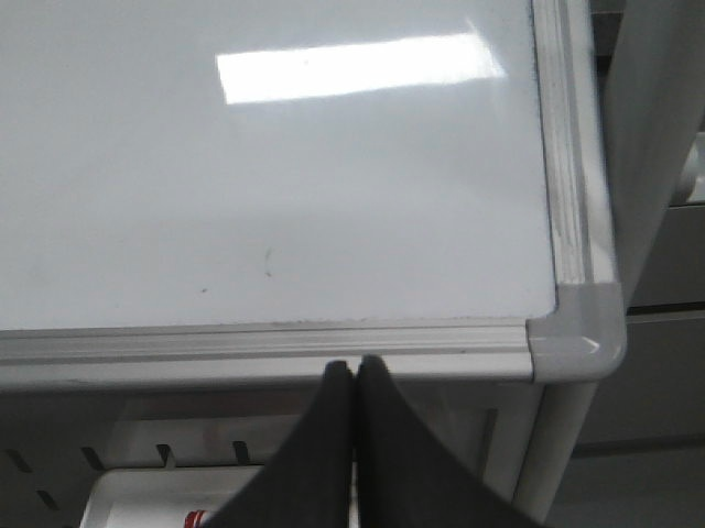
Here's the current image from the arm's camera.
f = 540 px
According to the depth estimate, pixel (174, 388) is 178 millimeters from the camera.
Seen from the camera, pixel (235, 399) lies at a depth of 185 millimeters.
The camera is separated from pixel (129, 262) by 188 millimeters.
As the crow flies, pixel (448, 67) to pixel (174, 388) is 148 millimeters.
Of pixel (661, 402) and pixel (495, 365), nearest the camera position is pixel (495, 365).
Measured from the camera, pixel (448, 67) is 200 millimeters away.
